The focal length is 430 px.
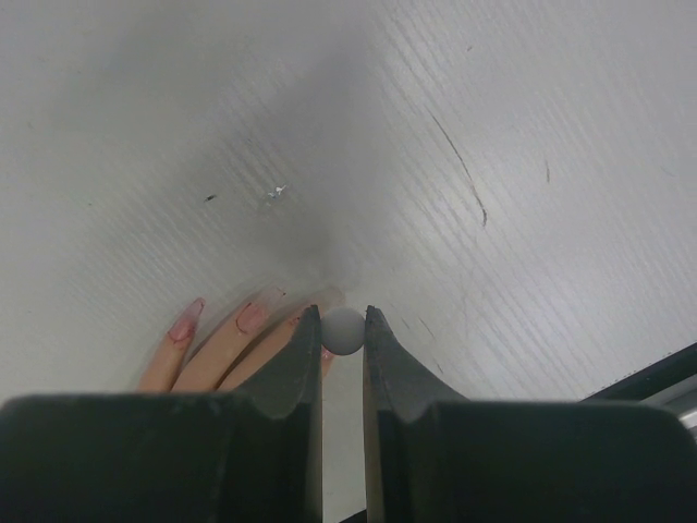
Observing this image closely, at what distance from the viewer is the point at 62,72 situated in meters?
0.146

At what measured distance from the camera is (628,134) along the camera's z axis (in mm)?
153

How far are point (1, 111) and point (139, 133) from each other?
0.049m

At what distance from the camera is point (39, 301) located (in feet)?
0.600

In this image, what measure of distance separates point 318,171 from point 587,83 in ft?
0.326

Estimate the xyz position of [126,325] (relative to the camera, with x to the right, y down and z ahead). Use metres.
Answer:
(-0.099, 0.026, 0.187)

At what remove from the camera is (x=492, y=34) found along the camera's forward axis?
0.461ft

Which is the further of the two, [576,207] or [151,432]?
[576,207]

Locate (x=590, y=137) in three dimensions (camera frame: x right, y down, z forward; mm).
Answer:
(88, -47, 154)

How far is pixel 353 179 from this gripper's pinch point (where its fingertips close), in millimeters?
52

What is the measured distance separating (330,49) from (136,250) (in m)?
0.109

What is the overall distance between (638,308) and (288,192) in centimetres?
15.8

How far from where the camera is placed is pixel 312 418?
8.0 centimetres

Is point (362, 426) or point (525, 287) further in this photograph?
point (362, 426)

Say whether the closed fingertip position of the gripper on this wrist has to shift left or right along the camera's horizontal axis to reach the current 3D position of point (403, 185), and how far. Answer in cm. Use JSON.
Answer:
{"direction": "right", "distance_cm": 2.2}

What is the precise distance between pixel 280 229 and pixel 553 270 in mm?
114

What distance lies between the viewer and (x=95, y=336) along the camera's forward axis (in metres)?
0.190

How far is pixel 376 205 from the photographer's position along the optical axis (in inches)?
6.49

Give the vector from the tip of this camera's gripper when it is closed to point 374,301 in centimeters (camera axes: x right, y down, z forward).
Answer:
(1.2, -0.3, 3.2)

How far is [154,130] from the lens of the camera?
15.4 cm

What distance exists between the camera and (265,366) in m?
0.094

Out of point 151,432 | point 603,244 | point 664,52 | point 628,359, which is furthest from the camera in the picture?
point 628,359

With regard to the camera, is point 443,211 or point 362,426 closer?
point 443,211

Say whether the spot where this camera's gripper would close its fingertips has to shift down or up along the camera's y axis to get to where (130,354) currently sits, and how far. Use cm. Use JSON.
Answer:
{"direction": "down", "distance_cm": 2.2}

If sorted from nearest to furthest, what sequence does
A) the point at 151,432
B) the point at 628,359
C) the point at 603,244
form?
the point at 151,432 → the point at 603,244 → the point at 628,359

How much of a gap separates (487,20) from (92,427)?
6.15 inches

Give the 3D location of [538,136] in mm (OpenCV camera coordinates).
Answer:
(69, -48, 154)
